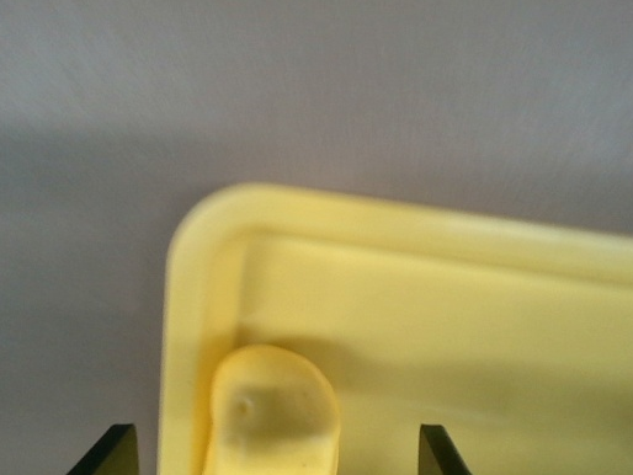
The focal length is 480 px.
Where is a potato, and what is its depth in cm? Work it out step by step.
Location: (271, 453)
Edges: (207, 445), (338, 461)
Size in the image = sqrt((338 - 207)^2 + (461 - 445)^2) = 132 px
Real size: about 5.8 cm
Depth = focal length * real size / size in the image = 480 * 5.8 / 132 = 21.1 cm
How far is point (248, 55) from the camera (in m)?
0.187
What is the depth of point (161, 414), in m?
0.220
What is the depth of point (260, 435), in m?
0.194
